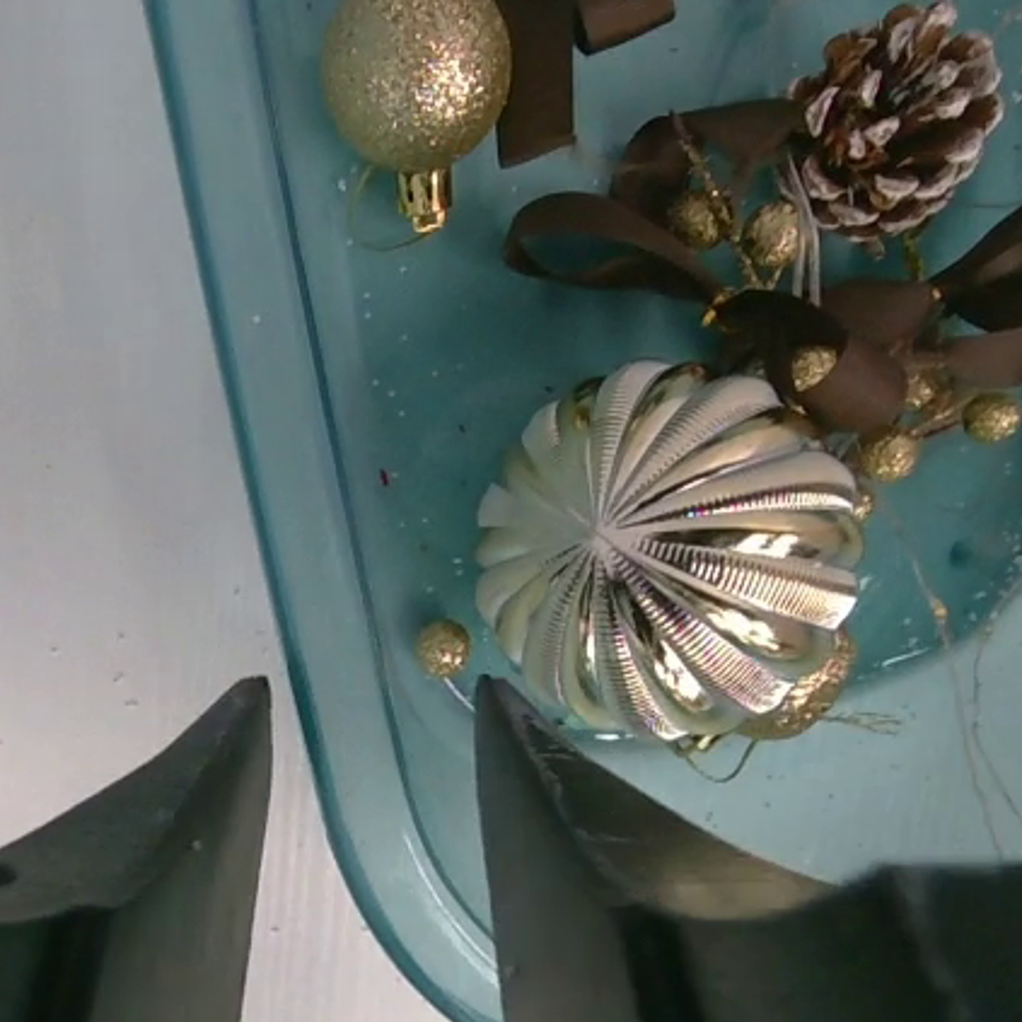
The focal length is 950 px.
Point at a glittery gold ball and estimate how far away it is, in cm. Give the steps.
Location: (414, 71)
Edges: (324, 85), (508, 85)
Size in pixels = 508 - 324 = 184 px
Actual size: about 3.5 cm
Depth = focal length * actual size / size in pixels = 950 * 3.5 / 184 = 18.1 cm
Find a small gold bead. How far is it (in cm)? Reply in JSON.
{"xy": [994, 416], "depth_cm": 22.8}
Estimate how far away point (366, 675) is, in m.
0.228
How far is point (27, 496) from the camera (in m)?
0.207
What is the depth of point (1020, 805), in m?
0.278
